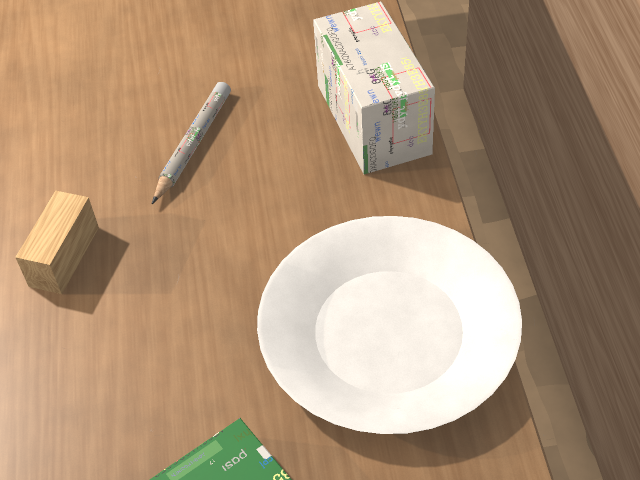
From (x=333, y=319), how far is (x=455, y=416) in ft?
0.410

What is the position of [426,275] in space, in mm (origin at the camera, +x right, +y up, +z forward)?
(80, -27, 802)

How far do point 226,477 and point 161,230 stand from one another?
24.2cm

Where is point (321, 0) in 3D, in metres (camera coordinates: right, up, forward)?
(0.001, 0.231, 1.023)

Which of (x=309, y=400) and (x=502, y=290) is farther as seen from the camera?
(x=502, y=290)

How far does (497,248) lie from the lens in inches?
72.19

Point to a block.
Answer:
(57, 242)

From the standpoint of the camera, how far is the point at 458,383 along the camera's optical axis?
28.94 inches

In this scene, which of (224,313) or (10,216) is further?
(10,216)

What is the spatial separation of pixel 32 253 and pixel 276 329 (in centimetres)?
19.4

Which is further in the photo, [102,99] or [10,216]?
[102,99]

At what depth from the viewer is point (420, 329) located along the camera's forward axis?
0.773 metres

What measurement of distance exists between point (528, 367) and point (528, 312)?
0.107 meters

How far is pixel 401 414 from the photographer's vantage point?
0.719 metres

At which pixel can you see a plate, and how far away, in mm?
(389,325), 777 mm

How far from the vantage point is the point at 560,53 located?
1.440m

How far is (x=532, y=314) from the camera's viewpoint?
5.720 feet

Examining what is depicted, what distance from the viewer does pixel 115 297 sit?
0.811 meters

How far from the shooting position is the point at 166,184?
0.868 m
